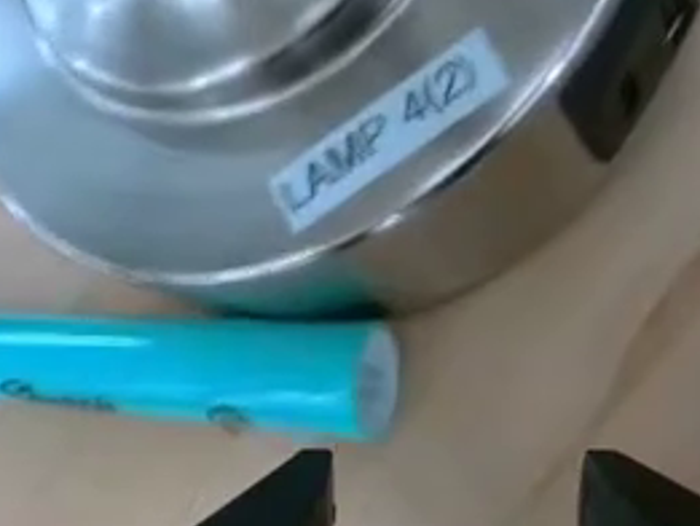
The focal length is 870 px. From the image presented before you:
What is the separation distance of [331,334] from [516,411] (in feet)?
0.10

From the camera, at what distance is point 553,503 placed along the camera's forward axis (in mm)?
124

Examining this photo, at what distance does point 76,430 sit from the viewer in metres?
0.16

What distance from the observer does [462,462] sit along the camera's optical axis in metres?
0.13

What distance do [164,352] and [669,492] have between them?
3.21 inches

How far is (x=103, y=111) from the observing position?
5.02 inches

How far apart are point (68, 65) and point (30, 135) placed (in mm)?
13

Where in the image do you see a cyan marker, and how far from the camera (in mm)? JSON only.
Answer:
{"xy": [113, 369], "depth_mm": 144}

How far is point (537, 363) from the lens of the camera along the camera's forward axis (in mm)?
129

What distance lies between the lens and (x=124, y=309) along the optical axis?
16.2 centimetres

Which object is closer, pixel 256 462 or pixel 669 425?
pixel 669 425

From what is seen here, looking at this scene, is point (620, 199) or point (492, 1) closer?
point (492, 1)

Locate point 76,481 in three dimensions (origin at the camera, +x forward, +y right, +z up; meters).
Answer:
(0.158, -0.050, -0.040)

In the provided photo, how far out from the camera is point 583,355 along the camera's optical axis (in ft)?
0.42

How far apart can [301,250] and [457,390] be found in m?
0.04

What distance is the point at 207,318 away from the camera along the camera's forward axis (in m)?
0.15

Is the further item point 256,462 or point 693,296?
point 256,462

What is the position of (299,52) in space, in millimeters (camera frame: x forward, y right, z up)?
(115, -7, 27)
